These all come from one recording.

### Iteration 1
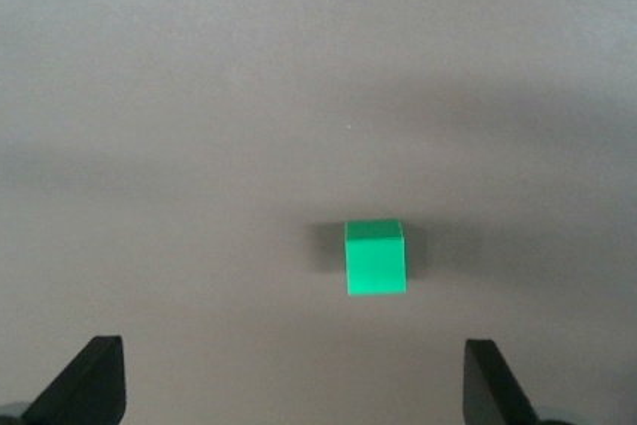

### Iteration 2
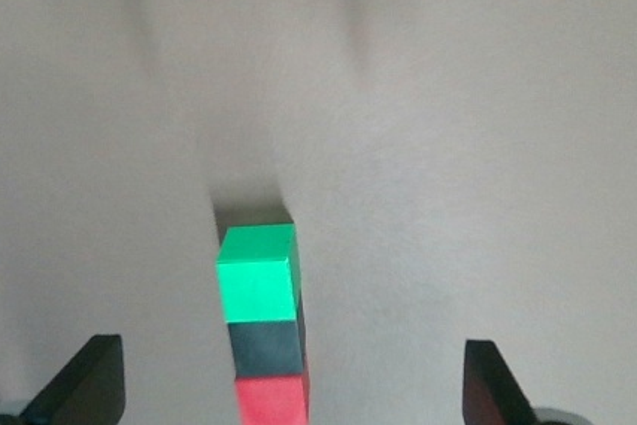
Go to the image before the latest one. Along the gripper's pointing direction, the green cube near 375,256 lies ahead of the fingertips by 0.164 m.
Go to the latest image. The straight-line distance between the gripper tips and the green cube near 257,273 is 0.085 m.
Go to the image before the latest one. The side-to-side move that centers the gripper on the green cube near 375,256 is 0.035 m right.
